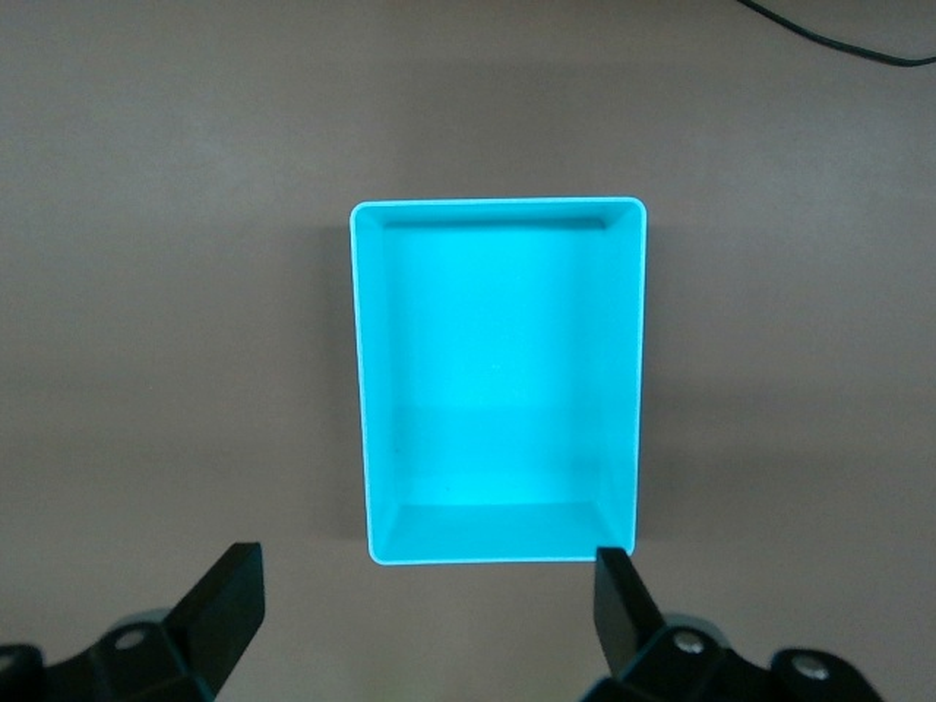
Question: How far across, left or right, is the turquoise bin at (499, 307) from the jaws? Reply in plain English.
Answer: Lining my fingers up with the turquoise bin takes a sideways move of 0.042 m right.

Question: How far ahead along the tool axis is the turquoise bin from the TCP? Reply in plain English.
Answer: The turquoise bin lies ahead of the gripper tips, along the gripper axis, by 0.409 m.

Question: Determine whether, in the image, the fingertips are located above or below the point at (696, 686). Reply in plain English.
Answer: In the image, the fingertips are above the point at (696, 686).

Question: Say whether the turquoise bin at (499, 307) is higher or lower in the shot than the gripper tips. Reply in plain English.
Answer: The turquoise bin at (499, 307) is higher in the shot.

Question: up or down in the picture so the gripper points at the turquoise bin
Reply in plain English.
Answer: In my own camera frame, to point at the turquoise bin I have to go up.

